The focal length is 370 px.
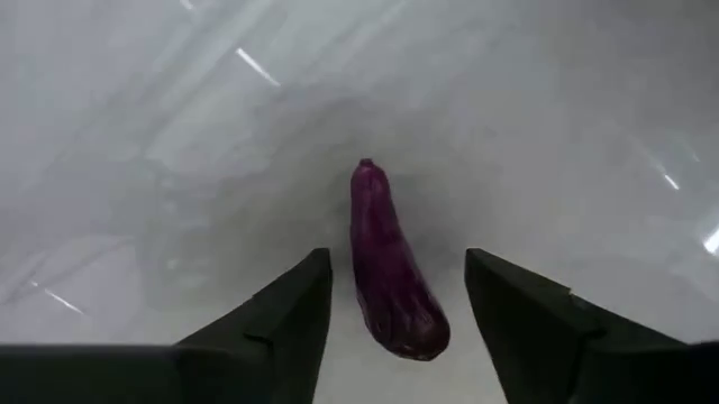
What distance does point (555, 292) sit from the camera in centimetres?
7.5

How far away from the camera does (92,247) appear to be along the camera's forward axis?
0.318ft

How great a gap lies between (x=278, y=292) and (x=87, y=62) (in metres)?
0.074

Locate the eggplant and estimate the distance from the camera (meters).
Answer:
(390, 266), 0.087 meters

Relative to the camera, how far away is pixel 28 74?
3.40 inches

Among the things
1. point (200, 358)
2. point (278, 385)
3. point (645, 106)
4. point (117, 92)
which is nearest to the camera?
point (200, 358)

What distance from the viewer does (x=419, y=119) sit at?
10.2 centimetres

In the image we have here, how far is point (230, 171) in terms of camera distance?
0.321 feet

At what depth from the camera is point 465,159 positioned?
0.349ft

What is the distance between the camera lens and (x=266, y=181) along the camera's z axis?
100 millimetres

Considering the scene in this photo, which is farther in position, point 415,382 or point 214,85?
point 415,382

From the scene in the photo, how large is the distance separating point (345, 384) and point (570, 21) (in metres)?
0.128

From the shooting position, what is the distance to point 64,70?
0.087 metres

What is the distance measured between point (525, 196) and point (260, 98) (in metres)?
0.082

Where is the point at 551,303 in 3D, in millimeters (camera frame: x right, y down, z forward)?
(36, 19, 69)

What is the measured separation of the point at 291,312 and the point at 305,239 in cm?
3.8

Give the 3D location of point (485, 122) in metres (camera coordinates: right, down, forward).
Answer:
(0.036, -0.024, 0.105)

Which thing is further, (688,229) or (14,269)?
(688,229)
